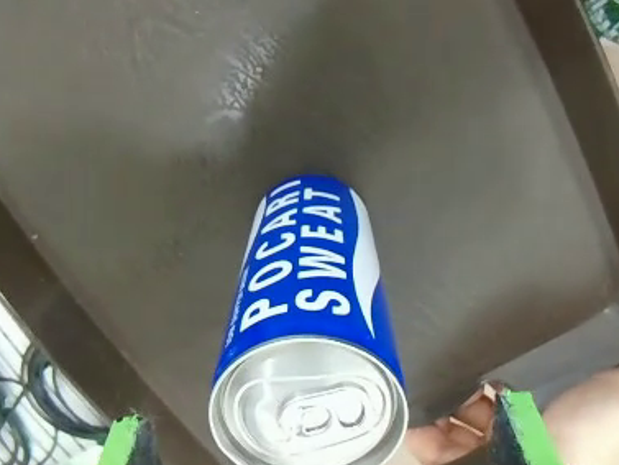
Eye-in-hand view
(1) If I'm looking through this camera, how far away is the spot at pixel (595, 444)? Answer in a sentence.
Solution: The z-distance from the camera to the spot at pixel (595, 444) is 26.2 centimeters.
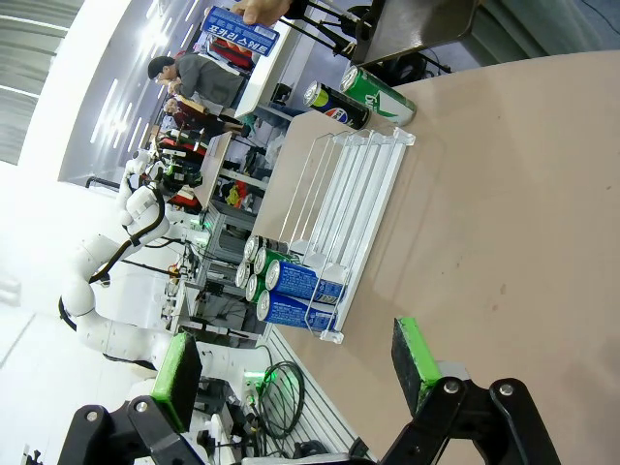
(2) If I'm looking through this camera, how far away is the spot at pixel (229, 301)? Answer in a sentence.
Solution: The z-distance from the camera to the spot at pixel (229, 301) is 347.9 centimeters.
